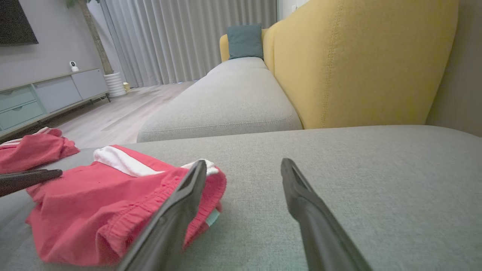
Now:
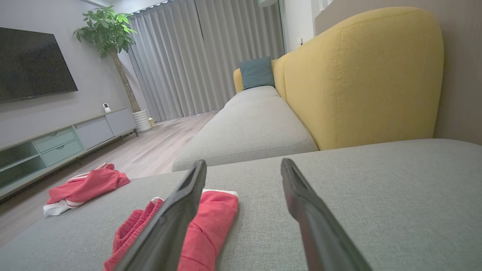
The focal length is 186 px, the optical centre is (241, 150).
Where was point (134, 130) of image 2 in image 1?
[107, 95]
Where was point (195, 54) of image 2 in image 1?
[178, 13]
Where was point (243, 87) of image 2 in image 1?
[229, 56]
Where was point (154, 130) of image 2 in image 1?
[129, 97]
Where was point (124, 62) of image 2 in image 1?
[95, 14]
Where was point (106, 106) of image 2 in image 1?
[73, 64]
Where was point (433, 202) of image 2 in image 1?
[440, 202]
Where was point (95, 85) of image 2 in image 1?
[59, 39]
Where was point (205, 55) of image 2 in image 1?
[190, 15]
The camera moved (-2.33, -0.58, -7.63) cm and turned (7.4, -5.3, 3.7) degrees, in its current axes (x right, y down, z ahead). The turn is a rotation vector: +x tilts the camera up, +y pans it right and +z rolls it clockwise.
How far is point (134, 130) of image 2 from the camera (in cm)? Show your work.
In image 1: (107, 95)
Lens distortion: small
Without the rotation = (107, 95) rotated by (-7.4, 5.3, -3.7) degrees = (132, 130)
Shift in x = 132 - 134 = -2 px, too small to triangulate
Depth by eye ~ 310.5 cm
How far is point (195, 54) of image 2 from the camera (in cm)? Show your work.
In image 1: (178, 13)
Lens distortion: small
Without the rotation = (178, 13) rotated by (-7.4, 5.3, -3.7) degrees = (194, 53)
Shift in x = 194 - 195 = -1 px, too small to triangulate
Depth by eye ~ 352.5 cm
